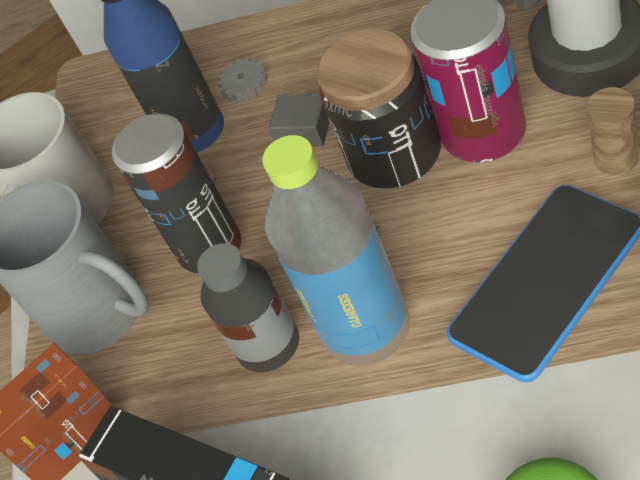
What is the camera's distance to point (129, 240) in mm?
951

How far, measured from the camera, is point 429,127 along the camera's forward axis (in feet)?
2.889

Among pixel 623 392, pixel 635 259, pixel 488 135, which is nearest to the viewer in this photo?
pixel 623 392

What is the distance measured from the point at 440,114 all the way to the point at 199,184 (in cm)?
18.3

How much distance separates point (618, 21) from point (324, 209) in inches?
12.52

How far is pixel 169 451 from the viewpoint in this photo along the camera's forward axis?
725mm

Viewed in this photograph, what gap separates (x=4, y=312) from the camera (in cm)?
217.1

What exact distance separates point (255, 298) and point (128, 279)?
0.099m

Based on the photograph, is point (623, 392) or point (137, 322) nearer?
point (623, 392)

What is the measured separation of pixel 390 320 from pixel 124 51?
29.3cm

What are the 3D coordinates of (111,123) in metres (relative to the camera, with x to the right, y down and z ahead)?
(-0.182, -0.102, 1.036)

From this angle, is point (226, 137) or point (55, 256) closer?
point (55, 256)

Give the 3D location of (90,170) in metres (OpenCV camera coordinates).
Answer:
(-0.183, -0.056, 0.948)

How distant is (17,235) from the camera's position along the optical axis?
0.880 metres

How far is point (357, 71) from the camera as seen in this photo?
33.14 inches

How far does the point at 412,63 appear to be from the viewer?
2.762ft

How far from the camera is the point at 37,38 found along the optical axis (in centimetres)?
209.7
